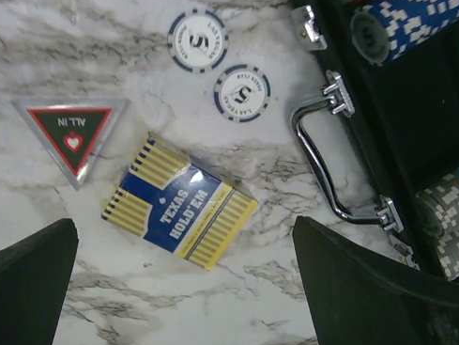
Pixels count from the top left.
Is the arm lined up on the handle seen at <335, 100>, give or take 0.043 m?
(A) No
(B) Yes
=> A
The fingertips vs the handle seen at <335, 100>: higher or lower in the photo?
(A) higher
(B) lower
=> B
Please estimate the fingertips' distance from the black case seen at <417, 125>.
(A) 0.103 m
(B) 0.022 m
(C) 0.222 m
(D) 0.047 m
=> C
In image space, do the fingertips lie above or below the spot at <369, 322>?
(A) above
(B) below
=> A
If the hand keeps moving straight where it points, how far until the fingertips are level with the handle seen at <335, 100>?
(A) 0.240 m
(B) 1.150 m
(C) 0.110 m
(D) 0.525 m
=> C
